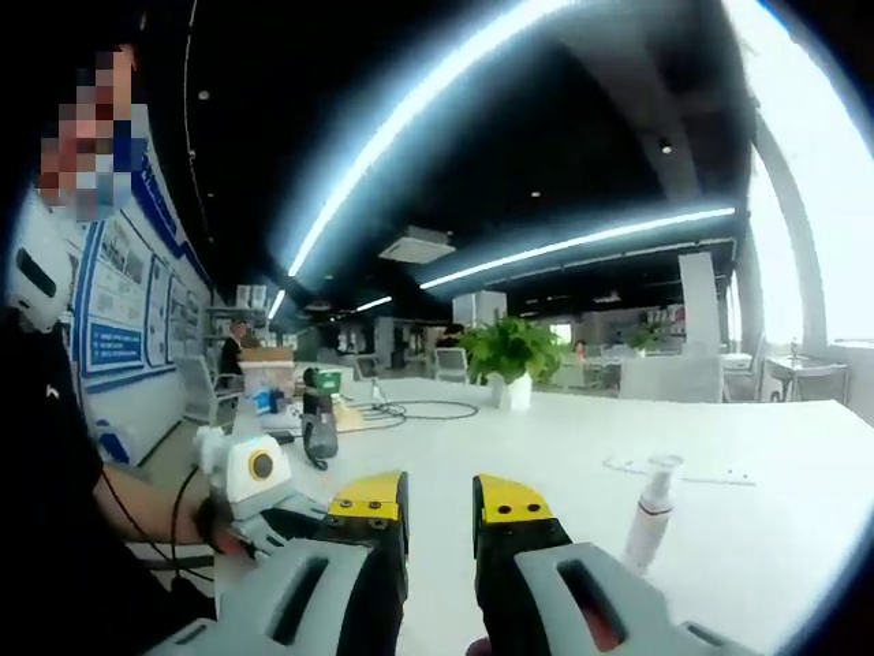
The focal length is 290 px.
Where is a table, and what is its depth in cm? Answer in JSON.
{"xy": [546, 451], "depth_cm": 54.4}
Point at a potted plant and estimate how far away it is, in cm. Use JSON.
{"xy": [508, 356], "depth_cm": 89.8}
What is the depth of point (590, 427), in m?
0.691
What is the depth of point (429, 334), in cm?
563.0
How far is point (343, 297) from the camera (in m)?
5.539
